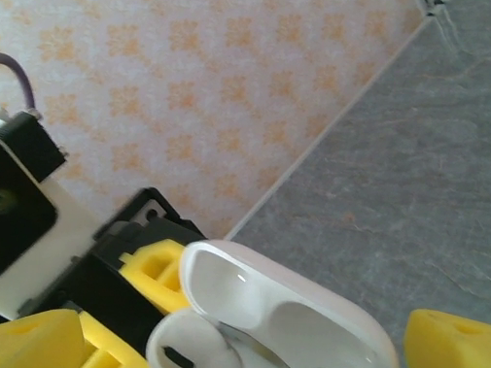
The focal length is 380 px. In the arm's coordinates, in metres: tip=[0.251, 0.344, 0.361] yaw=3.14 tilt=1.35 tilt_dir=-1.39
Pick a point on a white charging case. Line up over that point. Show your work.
White charging case: pixel (326, 337)
Spot straight below the gripper: (247, 329)
Offset right in the image: about 0.020 m
Offset up in the image: about -0.008 m
Image right, in the arm's axes = (cos(yaw), sin(yaw)) = (cos(3.14), sin(3.14)) = (-1.000, 0.002)
Image up, in the arm's axes = (-sin(yaw), cos(yaw)) = (-0.002, -1.000)
Move = offset right * image right + offset up * image up = 0.020 * (-1.000, 0.002) + (-0.008) * (-0.002, -1.000) = (-0.020, 0.008) m
New position = tip + move = (0.251, 0.344) + (-0.020, 0.008) = (0.231, 0.352) m
Distance to move = sqrt((-0.020)^2 + 0.008^2) = 0.022 m
Lined up before moving (within 0.02 m)? 0.022 >= 0.02, so no
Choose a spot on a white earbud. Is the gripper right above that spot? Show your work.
White earbud: pixel (193, 352)
Spot straight below the gripper: (247, 329)
Offset right in the image: about -0.015 m
Offset up in the image: about -0.003 m
Image right, in the arm's axes = (cos(yaw), sin(yaw)) = (cos(3.14), sin(3.14)) = (-1.000, 0.002)
Image up, in the arm's axes = (-sin(yaw), cos(yaw)) = (-0.002, -1.000)
Move = offset right * image right + offset up * image up = -0.015 * (-1.000, 0.002) + (-0.003) * (-0.002, -1.000) = (0.015, 0.003) m
New position = tip + move = (0.251, 0.344) + (0.015, 0.003) = (0.266, 0.347) m
Distance to move = sqrt(0.015^2 + 0.003^2) = 0.015 m
Lined up (within 0.02 m)? 0.015 < 0.02, so yes
